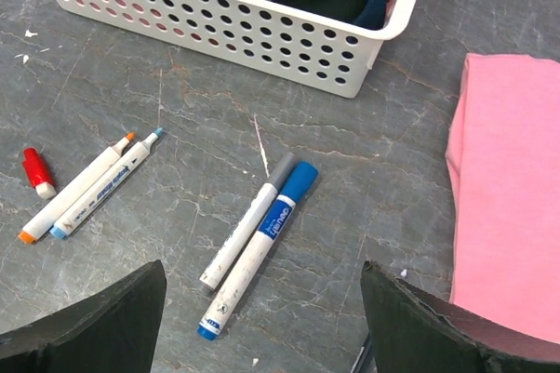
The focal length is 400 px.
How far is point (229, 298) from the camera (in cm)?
26.9
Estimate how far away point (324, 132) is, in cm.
31.8
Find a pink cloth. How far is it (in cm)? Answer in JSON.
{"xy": [554, 151], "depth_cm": 27.9}
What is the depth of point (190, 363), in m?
0.27
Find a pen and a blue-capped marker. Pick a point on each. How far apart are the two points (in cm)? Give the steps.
Pen: at (215, 272), depth ≈ 27.7 cm
Blue-capped marker: at (300, 181), depth ≈ 29.2 cm
Offset in the image plane ≈ 8.7 cm
Depth offset = 29.2 - 27.7 = 1.5 cm
Straight-line distance = √(offset in the image plane² + depth offset²) = √(8.7² + 1.5²) = 8.8 cm
